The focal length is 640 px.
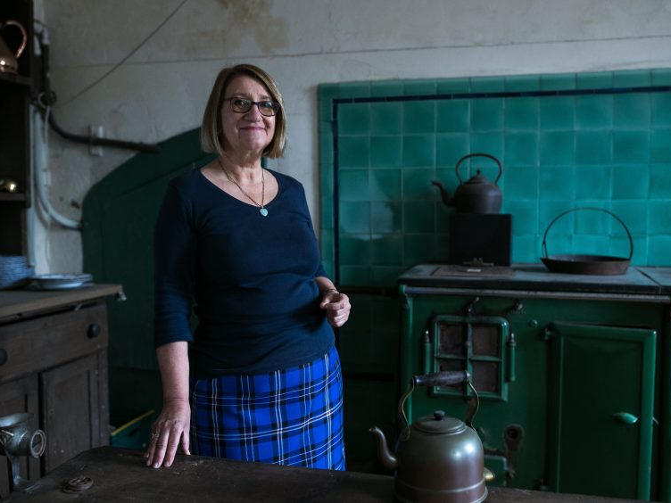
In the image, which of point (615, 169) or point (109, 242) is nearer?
point (615, 169)

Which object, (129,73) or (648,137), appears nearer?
(648,137)

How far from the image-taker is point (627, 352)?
7.02 ft

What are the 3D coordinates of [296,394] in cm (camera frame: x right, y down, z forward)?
(-9, 35, 157)

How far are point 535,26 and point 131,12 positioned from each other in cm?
194

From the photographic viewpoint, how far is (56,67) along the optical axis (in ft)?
11.1

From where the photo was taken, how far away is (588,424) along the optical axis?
7.21ft

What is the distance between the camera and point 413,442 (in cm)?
107

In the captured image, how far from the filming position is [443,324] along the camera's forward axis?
235 centimetres

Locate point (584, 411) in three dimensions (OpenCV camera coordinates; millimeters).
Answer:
(857, 550, 2200)

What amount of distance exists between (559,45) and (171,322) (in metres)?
2.10

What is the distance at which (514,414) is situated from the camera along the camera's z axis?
7.54 ft

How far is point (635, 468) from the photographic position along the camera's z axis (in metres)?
2.16

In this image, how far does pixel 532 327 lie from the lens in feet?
7.41

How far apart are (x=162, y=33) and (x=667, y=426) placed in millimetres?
2765

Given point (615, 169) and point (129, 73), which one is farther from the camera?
point (129, 73)

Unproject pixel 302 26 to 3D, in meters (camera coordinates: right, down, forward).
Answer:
(-0.15, -1.04, 2.98)

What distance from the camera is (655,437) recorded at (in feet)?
7.08

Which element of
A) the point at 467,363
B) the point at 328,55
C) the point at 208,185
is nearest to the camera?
the point at 208,185

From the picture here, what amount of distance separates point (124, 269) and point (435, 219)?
1.60m

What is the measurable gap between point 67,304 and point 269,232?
3.98 feet

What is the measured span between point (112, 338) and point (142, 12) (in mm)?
1651

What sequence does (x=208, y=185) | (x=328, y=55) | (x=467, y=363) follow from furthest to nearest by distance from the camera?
(x=328, y=55) > (x=467, y=363) > (x=208, y=185)
